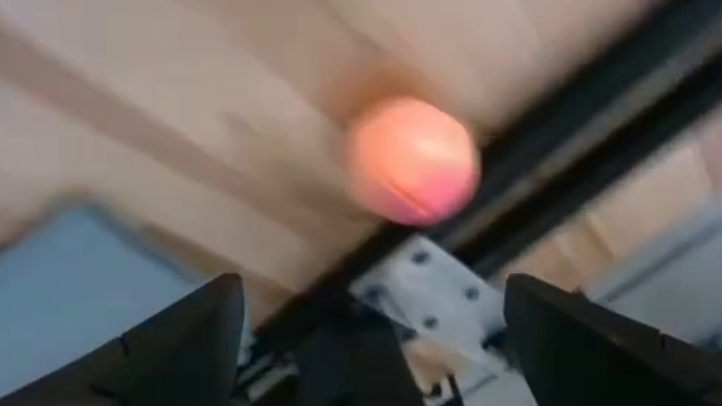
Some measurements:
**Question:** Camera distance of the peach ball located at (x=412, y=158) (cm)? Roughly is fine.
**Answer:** Approximately 19 cm.

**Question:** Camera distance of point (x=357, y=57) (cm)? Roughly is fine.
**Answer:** Approximately 19 cm.

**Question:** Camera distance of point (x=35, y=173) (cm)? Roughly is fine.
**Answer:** Approximately 18 cm.

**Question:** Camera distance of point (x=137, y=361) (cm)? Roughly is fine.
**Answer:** Approximately 6 cm.

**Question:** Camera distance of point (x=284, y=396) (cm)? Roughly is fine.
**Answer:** Approximately 29 cm.

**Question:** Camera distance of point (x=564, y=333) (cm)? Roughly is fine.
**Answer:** Approximately 9 cm.

